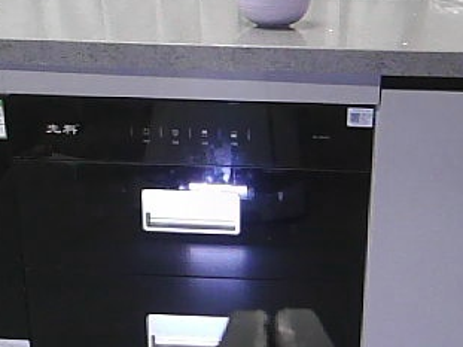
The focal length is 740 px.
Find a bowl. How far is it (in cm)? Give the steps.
Position in the image: (273, 6)
Edges: (238, 7), (307, 7)
Span in the image = 307 - 238 = 69 px
True span ≈ 11.5 cm
Distance from the camera = focal length · true span / span in the image = 740 · 11.5 / 69 = 123.3 cm
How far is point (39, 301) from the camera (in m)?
1.284
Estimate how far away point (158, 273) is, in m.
1.271
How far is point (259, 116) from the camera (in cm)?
115.9
